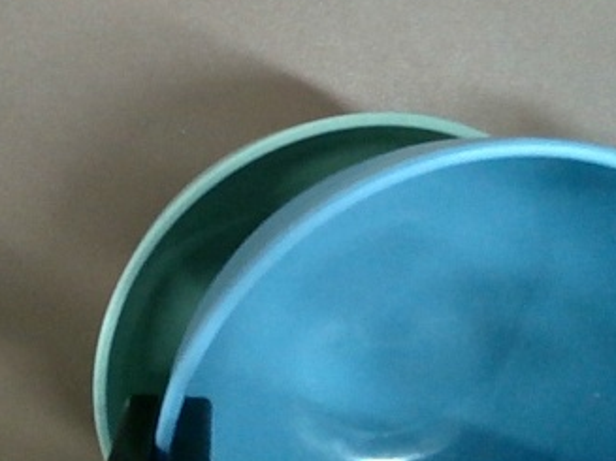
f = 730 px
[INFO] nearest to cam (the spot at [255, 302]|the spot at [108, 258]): the spot at [255, 302]
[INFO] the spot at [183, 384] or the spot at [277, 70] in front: the spot at [183, 384]
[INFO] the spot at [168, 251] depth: 0.20m
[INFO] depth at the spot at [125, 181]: 0.21m
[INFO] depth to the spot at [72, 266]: 0.21m
